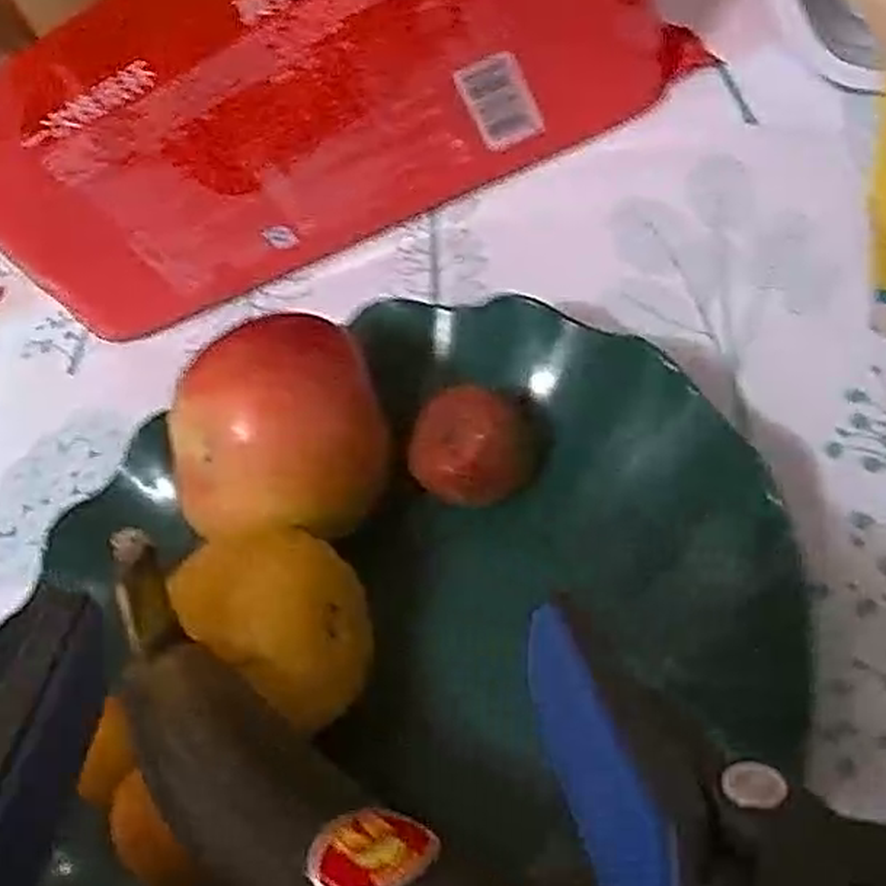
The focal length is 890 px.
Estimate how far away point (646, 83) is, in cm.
31.5
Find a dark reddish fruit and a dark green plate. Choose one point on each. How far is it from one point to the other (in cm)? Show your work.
Dark reddish fruit: at (472, 435), depth ~ 23.1 cm
Dark green plate: at (649, 515), depth ~ 21.0 cm
Offset in the image plane ~ 4.7 cm
Depth offset = 23.1 - 21.0 = 2.1 cm
Straight-line distance = sqrt(offset in the image plane**2 + depth offset**2) = sqrt(4.7**2 + 2.1**2) = 5.1 cm
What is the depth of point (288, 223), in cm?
34.3
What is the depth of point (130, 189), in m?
0.320
